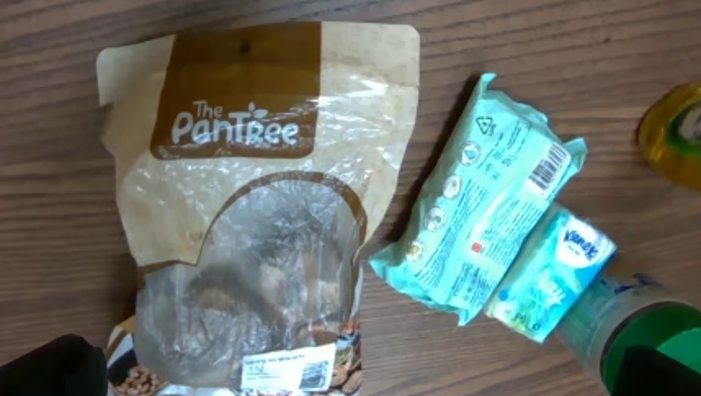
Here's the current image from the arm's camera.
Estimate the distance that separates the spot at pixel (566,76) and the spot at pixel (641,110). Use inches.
2.2 inches
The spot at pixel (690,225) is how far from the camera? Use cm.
34.3 centimetres
